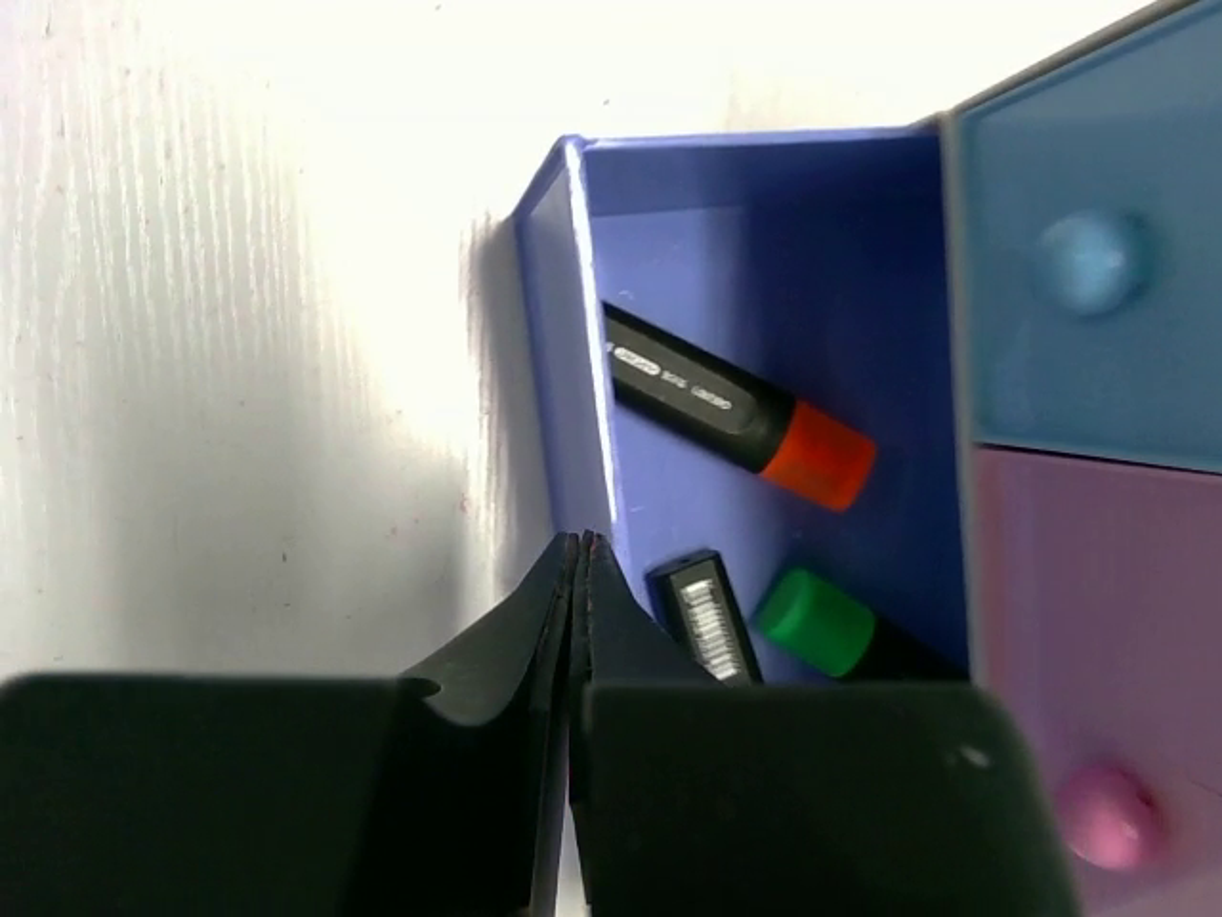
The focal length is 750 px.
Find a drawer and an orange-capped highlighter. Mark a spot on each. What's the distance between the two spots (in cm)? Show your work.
Drawer: at (1093, 176), depth ≈ 13.2 cm
Orange-capped highlighter: at (718, 405), depth ≈ 22.2 cm
Offset in the image plane ≈ 6.4 cm
Depth offset = 22.2 - 13.2 = 9.0 cm
Distance = √(offset in the image plane² + depth offset²) = √(6.4² + 9.0²) = 11.0 cm
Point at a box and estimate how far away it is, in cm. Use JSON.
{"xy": [982, 281], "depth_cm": 16.2}
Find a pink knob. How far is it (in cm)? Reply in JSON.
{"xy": [1114, 830], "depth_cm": 14.7}
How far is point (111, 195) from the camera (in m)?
0.192
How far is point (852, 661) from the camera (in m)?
0.245
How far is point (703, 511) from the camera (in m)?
0.245
